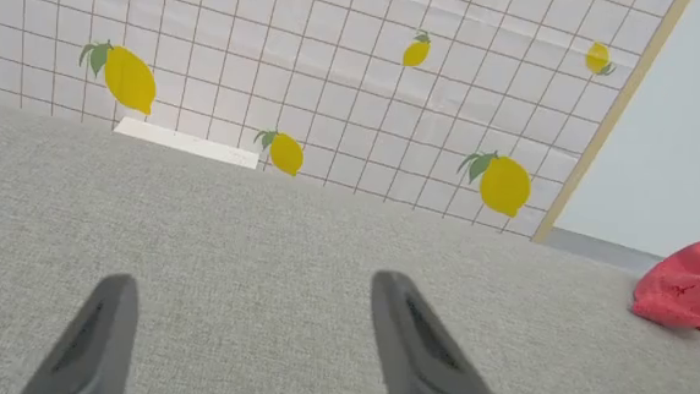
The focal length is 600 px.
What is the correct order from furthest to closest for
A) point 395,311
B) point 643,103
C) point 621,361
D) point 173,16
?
1. point 643,103
2. point 173,16
3. point 621,361
4. point 395,311

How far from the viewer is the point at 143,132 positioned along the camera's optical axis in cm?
86.0

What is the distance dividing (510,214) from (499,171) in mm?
79

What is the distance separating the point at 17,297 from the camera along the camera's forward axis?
223 mm

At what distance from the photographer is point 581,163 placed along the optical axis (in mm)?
955

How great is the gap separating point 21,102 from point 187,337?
0.78 meters

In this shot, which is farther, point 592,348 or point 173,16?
point 173,16

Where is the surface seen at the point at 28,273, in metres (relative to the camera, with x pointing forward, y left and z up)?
(0.237, 0.139, -0.032)

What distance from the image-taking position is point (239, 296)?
27.0 centimetres

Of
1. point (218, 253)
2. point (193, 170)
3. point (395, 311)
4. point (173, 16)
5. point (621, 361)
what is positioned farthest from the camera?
point (173, 16)

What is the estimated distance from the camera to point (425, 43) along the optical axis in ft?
2.82

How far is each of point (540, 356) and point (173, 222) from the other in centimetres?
19.8

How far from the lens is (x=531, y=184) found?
970mm

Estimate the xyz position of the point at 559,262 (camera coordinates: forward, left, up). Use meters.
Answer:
(0.439, -0.140, -0.045)

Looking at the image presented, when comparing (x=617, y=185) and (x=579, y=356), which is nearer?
(x=579, y=356)

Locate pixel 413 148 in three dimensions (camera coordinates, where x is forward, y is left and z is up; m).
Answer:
(0.932, -0.089, 0.072)

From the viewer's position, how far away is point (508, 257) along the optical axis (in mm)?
415

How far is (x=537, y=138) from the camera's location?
936 mm

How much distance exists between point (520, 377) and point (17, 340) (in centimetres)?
22.3

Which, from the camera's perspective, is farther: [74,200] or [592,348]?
[592,348]

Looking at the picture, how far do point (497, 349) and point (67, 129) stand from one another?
301mm

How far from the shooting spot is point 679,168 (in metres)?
1.19

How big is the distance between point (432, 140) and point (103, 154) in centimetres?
63.2
